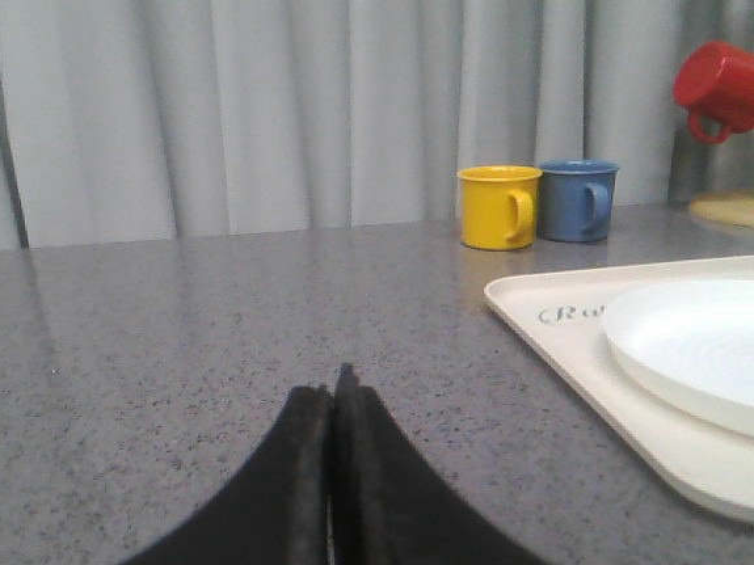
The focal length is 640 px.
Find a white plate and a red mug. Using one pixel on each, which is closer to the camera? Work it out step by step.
White plate: at (679, 334), depth ~ 38.9 cm
Red mug: at (715, 81), depth ~ 60.9 cm
Comparison: 38.9 < 60.9
Closer: white plate
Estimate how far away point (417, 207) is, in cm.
72.1
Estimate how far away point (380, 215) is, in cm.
71.6
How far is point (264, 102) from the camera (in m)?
0.656
